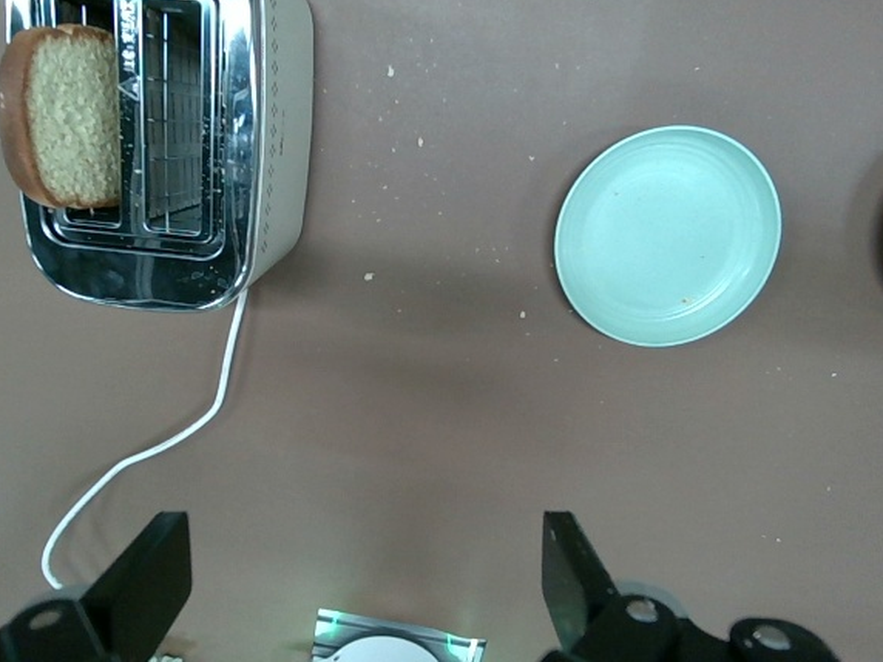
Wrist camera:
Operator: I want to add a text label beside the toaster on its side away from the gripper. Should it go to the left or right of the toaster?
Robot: left
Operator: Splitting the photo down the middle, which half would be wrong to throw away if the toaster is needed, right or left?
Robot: left
